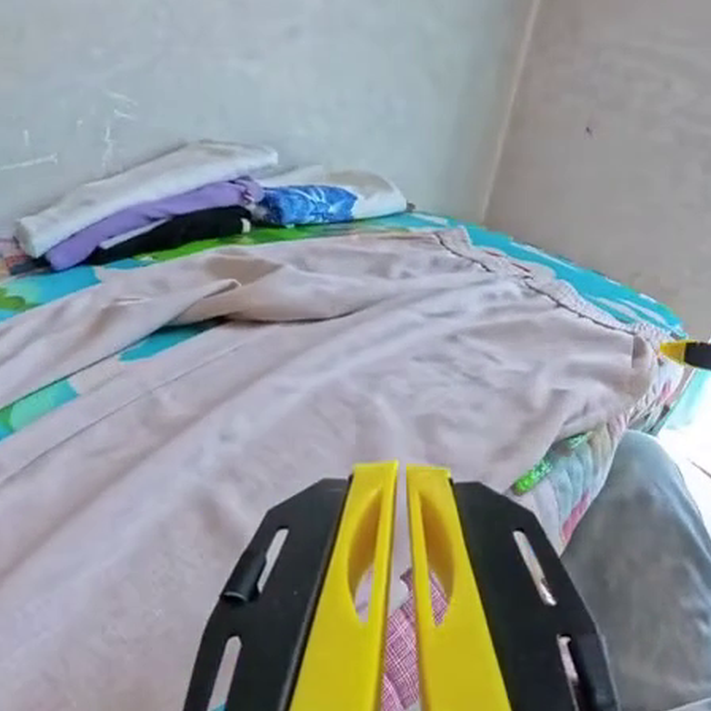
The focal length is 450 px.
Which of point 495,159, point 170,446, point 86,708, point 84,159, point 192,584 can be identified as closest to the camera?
point 86,708

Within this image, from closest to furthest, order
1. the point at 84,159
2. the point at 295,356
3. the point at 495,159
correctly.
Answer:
1. the point at 295,356
2. the point at 84,159
3. the point at 495,159

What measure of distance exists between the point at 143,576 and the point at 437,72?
195.6 cm

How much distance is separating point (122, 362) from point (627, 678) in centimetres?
70.2

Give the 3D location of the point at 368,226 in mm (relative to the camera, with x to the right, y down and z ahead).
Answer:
(29, -329, 1135)

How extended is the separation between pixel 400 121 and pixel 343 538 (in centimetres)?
185.4

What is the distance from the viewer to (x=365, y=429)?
38.1 cm

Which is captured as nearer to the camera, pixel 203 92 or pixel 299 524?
pixel 299 524

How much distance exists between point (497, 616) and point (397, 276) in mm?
637

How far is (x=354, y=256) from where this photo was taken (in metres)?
0.733

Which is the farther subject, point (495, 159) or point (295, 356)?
point (495, 159)

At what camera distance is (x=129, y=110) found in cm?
103.6

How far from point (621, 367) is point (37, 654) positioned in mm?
634

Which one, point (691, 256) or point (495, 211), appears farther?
point (495, 211)

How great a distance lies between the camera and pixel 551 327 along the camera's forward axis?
58.3 centimetres

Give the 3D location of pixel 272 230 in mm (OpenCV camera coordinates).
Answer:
(-191, -287, 1021)

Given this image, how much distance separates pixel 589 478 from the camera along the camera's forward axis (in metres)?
0.477

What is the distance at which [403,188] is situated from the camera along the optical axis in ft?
6.073

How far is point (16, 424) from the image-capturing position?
0.372 metres

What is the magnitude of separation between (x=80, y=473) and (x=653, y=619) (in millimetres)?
647

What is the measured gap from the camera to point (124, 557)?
261 mm

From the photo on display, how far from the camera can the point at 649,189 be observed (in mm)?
1681

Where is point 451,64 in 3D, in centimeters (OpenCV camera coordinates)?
(35.1, -123.0, 167.1)
